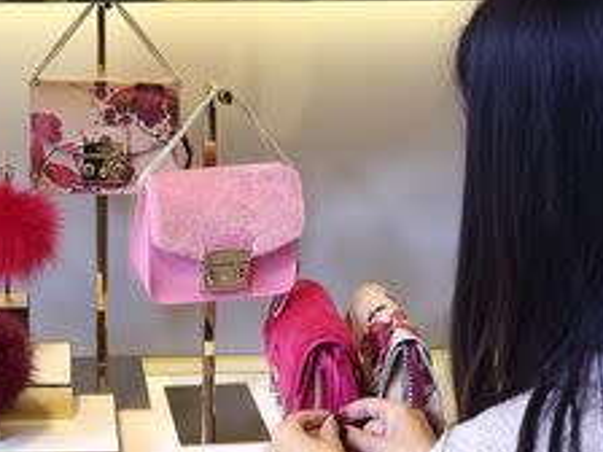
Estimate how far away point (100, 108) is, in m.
1.338
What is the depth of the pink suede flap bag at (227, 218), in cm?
124.2
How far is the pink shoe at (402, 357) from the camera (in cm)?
120.8
